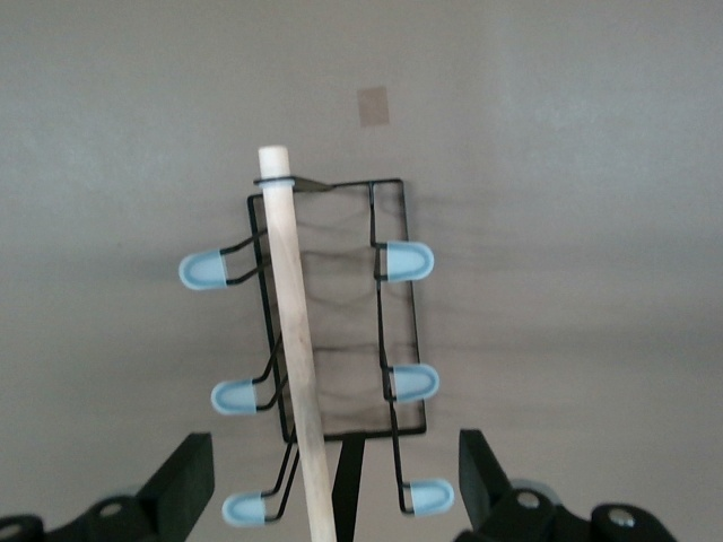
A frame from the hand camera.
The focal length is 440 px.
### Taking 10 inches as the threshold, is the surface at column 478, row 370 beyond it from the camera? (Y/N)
Y

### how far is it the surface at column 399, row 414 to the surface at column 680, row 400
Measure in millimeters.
250 millimeters

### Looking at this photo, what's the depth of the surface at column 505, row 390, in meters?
0.393 meters

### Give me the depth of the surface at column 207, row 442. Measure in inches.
5.8 inches

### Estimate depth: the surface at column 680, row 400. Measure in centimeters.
38.5 centimeters

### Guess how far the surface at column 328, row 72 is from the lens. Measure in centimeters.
35.2 centimeters

